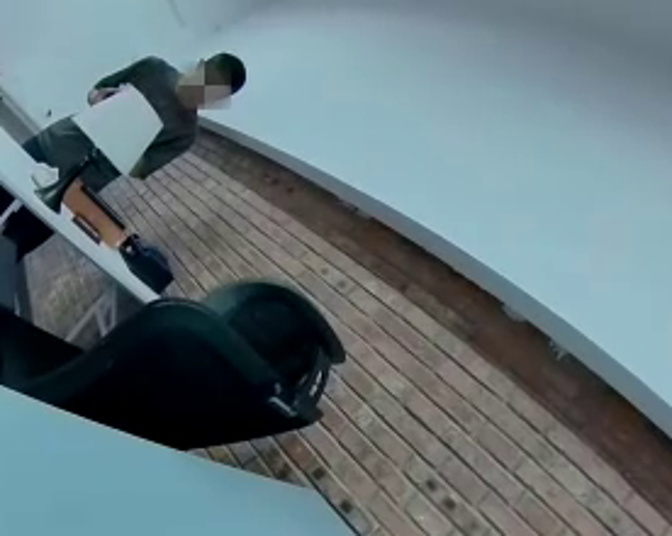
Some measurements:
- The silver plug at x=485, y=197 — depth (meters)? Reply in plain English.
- I don't see the silver plug anywhere in the frame.
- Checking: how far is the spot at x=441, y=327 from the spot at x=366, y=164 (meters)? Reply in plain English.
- Just about 0.635 m.
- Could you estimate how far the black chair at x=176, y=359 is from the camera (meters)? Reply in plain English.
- It's roughly 0.525 m from the lens.
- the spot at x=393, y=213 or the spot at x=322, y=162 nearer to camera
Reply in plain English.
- The spot at x=393, y=213, it seems.
